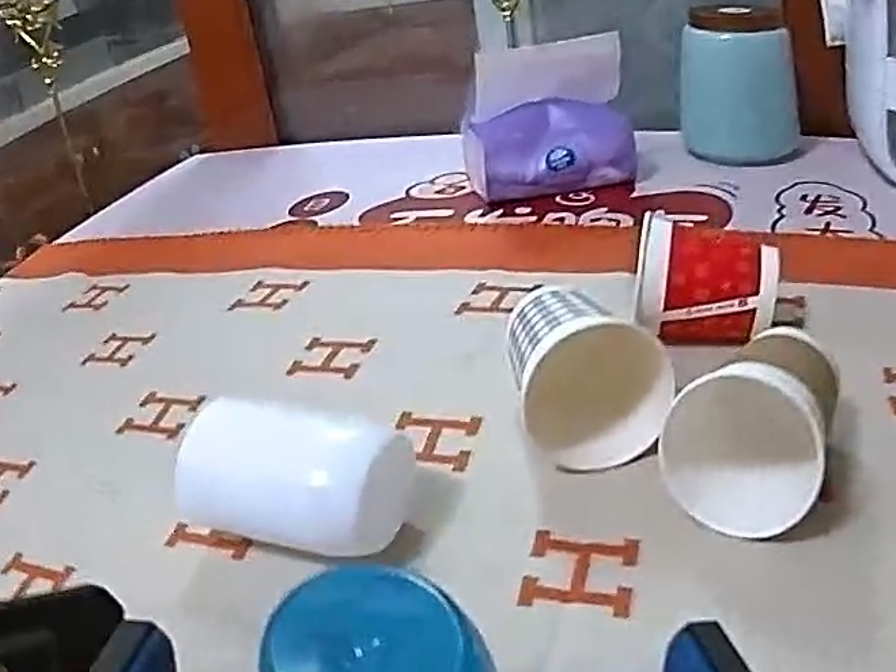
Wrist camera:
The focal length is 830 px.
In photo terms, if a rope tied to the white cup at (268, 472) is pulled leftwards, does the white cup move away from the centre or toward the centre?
away from the centre
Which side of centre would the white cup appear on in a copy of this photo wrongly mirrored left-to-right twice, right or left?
left
